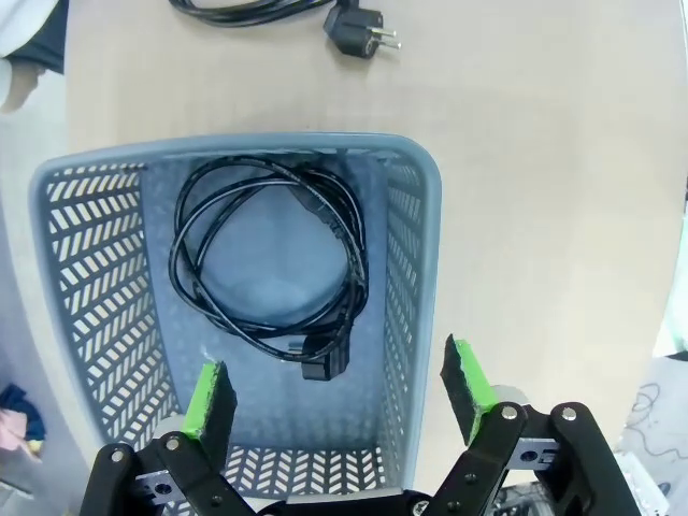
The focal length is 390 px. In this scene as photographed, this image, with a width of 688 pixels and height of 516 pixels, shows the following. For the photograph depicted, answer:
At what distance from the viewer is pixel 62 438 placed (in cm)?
166.4

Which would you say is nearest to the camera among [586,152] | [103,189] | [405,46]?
[103,189]

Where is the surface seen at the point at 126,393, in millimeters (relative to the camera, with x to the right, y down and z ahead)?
(-174, 103, 263)

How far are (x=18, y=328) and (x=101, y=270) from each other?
1.894 metres

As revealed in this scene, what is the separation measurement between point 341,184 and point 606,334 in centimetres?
30.6

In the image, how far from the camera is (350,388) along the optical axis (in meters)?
0.347

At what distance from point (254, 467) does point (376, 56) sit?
1.243 feet

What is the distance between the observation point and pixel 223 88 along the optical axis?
26.8cm

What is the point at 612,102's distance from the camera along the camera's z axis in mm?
262

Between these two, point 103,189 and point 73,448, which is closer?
point 103,189

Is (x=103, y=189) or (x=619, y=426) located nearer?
(x=103, y=189)

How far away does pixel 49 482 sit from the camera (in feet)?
6.118

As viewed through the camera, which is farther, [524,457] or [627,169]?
[627,169]

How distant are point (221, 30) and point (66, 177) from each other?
0.531 ft

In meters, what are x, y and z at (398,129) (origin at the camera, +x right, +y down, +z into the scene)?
(0.039, -0.100, 0.278)

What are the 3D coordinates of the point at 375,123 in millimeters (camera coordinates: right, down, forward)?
(22, -105, 276)

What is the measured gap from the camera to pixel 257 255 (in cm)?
30.8

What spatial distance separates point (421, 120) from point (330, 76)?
2.98 inches

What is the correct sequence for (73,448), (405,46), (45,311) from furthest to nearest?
(73,448)
(45,311)
(405,46)

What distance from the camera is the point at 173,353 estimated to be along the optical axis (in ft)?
1.103

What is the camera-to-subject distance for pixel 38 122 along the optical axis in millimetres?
1095

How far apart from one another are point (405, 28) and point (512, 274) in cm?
21.8

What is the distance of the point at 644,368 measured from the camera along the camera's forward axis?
34.9 centimetres
